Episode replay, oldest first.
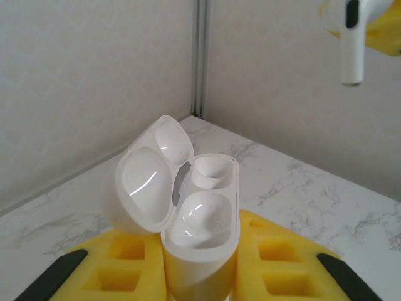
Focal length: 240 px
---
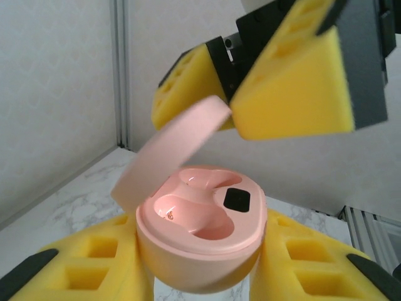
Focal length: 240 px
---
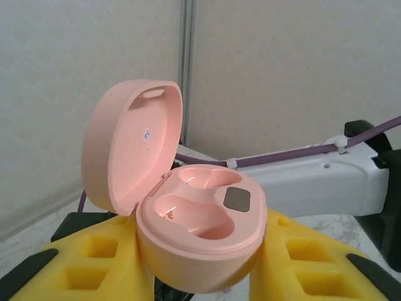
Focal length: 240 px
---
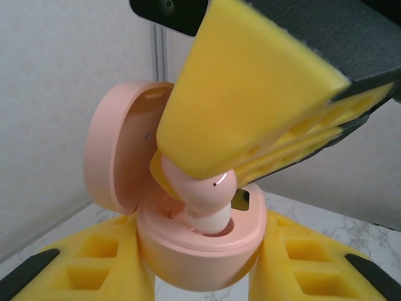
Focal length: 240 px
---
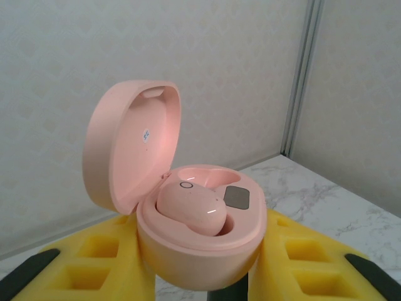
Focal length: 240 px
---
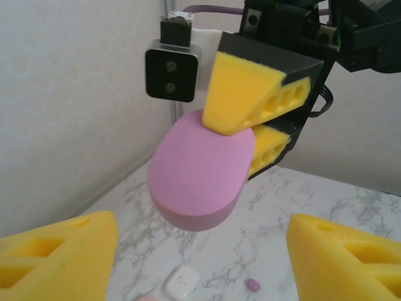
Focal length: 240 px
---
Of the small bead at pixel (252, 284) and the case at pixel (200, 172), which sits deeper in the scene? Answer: The small bead
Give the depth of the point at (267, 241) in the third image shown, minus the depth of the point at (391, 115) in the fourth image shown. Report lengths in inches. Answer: -18.1 inches
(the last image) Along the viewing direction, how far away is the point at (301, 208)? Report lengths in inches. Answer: 22.1 inches
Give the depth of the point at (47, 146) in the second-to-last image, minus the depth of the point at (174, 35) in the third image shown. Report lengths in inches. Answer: -9.7 inches
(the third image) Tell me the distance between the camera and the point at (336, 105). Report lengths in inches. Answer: 24.6 inches
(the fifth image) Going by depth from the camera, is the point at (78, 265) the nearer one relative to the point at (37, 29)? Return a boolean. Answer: True
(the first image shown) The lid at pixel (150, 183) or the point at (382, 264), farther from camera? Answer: The point at (382, 264)
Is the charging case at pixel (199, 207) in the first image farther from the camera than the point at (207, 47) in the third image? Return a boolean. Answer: False
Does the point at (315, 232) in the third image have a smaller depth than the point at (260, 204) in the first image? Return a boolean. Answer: True
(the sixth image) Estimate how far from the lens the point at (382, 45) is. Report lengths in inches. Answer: 7.2 inches
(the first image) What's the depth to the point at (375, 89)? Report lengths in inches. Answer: 20.0 inches
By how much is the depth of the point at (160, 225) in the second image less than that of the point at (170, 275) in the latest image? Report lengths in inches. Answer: 14.2 inches
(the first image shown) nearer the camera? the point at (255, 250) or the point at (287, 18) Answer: The point at (255, 250)
